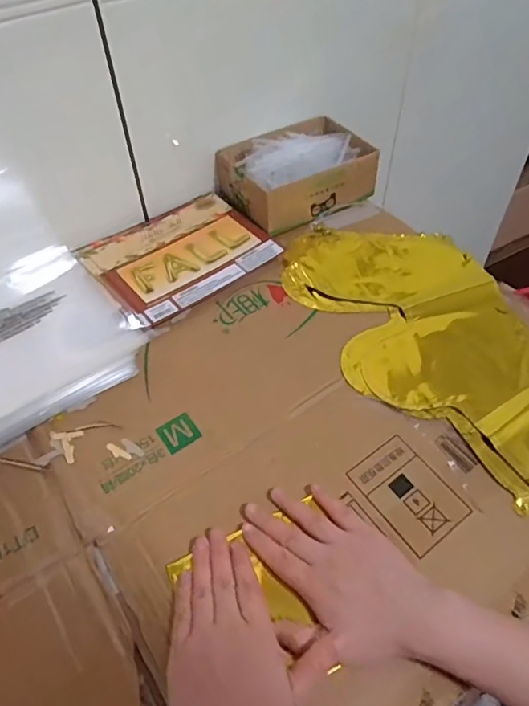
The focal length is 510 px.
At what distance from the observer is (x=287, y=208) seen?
2.118 ft

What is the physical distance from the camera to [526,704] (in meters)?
0.333

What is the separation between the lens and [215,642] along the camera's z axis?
36.8 centimetres

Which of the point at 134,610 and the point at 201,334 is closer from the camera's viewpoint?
the point at 134,610

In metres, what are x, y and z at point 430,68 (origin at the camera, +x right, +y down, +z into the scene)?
(0.378, -0.647, 1.132)

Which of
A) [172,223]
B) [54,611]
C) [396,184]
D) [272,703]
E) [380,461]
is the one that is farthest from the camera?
[396,184]

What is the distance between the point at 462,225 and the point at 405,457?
109.4 centimetres

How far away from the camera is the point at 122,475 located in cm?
46.6

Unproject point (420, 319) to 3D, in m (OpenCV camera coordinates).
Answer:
(0.173, -0.038, 0.568)

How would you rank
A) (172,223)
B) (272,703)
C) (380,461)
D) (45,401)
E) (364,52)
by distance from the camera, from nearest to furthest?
(272,703) → (380,461) → (45,401) → (172,223) → (364,52)

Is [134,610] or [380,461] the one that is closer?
[134,610]

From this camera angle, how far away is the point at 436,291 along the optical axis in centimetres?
57.7

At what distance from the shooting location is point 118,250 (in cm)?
64.7

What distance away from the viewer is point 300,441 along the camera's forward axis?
48.0 centimetres

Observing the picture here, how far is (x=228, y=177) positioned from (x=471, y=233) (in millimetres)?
950

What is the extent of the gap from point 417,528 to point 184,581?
19.3 centimetres

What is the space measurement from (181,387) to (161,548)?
157 mm

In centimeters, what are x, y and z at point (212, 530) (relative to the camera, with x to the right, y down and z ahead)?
(-4.2, 14.3, 42.5)

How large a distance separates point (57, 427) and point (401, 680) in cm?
35.7

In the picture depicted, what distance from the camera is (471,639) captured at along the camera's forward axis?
1.145 feet

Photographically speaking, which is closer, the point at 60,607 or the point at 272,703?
the point at 272,703

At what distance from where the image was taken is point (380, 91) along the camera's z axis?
2.758 feet

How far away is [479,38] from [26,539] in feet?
3.878
